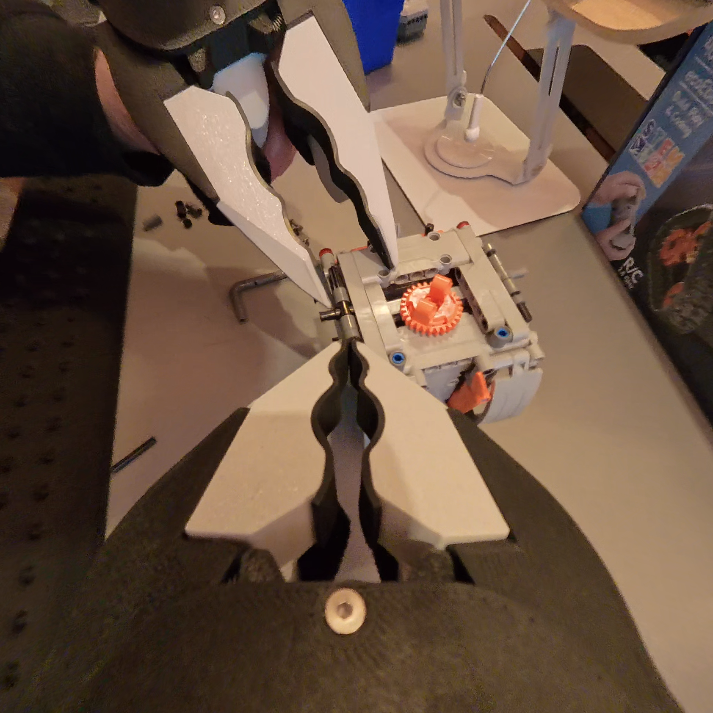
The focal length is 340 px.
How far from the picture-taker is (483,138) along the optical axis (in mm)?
395

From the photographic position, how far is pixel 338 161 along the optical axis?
152 mm

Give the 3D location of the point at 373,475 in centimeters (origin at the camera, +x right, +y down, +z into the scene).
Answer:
(0.4, 2.7, 7.4)

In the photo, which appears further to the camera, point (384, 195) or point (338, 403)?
point (384, 195)

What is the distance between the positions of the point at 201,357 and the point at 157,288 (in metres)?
0.084

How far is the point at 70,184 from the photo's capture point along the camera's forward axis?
328 mm

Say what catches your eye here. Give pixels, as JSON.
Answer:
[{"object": "white stand", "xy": [471, 145]}]

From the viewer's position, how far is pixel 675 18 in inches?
6.84

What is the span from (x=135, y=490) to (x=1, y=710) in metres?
0.106

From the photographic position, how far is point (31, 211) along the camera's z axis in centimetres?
30.9

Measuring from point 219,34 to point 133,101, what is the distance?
43 mm

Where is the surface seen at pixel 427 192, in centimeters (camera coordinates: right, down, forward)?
(7.2, -16.4, 36.0)

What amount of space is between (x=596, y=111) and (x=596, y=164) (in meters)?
0.109

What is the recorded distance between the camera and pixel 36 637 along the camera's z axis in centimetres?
16.1

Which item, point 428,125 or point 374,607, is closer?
point 374,607

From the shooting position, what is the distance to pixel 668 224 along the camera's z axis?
26.1 centimetres

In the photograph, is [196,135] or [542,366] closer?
[196,135]

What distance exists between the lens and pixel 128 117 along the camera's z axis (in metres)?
0.216
